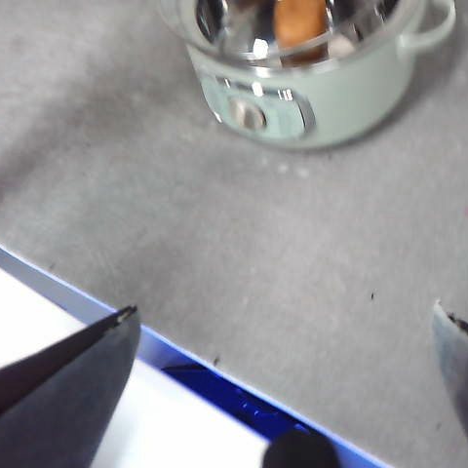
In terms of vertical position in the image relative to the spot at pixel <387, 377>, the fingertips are further up.
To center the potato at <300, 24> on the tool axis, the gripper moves 8 millimetres to the right and 107 millimetres up.
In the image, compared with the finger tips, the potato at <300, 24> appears higher.
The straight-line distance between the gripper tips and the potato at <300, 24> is 389 millimetres.
